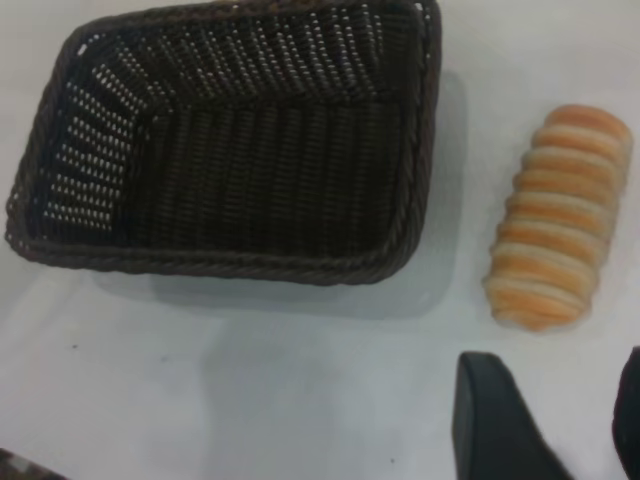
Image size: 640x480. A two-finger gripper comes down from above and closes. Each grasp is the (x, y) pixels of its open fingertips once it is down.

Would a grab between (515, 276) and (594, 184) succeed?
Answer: No

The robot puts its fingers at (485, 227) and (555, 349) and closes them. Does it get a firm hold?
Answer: No

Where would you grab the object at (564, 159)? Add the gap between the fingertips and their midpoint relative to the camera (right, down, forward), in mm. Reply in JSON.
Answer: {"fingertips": [[486, 225], [629, 231]], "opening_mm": 82, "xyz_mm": [150, -11, 384]}

